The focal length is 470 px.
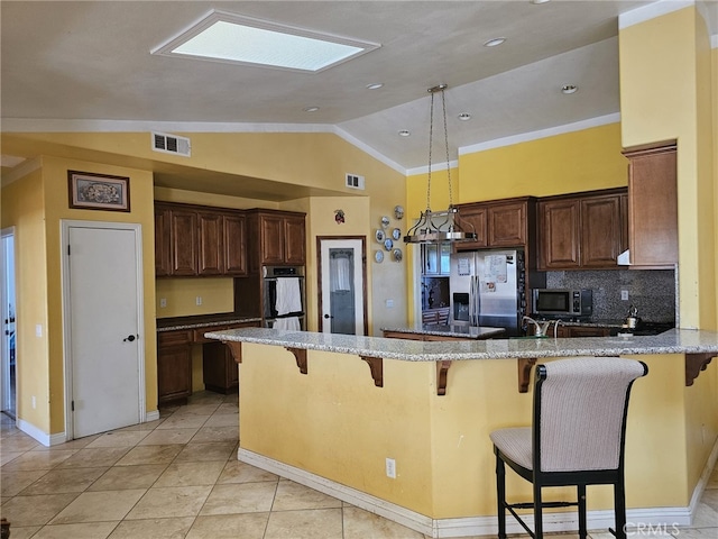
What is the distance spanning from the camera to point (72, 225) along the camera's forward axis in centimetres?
442

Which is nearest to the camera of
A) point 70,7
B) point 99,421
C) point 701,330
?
point 70,7

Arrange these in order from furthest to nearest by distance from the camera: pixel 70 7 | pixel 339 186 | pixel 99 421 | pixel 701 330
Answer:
pixel 339 186
pixel 99 421
pixel 701 330
pixel 70 7

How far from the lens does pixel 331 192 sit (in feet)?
20.6

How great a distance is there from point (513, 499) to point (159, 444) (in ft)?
10.2

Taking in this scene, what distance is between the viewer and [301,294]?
6.48 m

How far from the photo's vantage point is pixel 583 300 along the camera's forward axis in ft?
18.1

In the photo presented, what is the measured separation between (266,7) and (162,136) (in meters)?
2.30

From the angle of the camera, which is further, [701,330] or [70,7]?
[701,330]

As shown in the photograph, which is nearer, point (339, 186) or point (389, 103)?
point (389, 103)

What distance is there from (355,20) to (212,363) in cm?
460

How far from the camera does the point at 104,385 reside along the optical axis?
463cm

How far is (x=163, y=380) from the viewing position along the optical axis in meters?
5.29

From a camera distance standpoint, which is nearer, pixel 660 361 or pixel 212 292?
pixel 660 361

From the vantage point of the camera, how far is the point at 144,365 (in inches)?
194

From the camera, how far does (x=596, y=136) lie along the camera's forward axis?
5375 millimetres

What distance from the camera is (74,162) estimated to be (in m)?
4.42

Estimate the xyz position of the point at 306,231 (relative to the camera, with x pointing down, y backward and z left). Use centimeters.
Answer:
(-52, -655, 72)

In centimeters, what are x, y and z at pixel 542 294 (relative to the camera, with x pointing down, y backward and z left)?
(30, -566, -220)

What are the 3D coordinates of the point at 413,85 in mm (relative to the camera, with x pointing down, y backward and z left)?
(-1731, -4449, -513)

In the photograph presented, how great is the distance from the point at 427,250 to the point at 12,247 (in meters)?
5.68

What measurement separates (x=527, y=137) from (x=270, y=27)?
397cm

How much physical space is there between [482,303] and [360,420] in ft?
11.2
